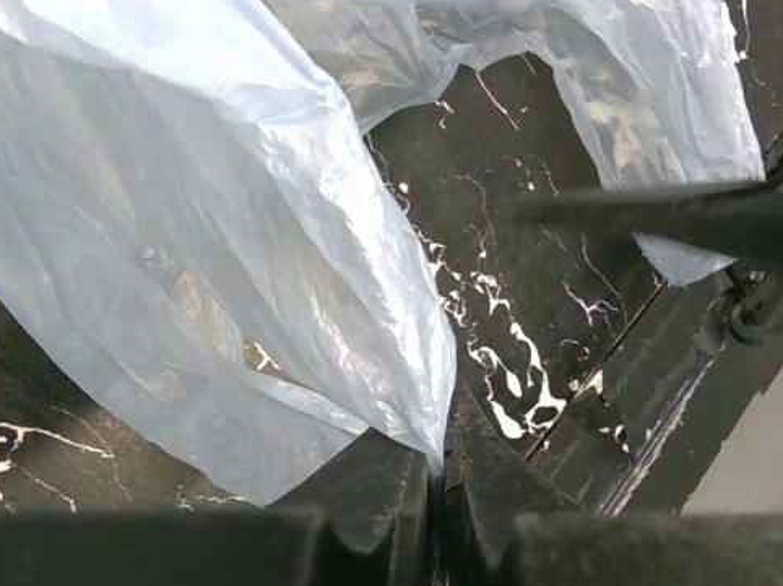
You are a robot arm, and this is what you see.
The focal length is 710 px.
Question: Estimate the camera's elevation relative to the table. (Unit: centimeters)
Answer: roughly 25.5cm

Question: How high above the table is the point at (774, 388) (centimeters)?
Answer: roughly 0.0cm

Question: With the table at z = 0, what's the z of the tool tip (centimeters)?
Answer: roughly 13.4cm

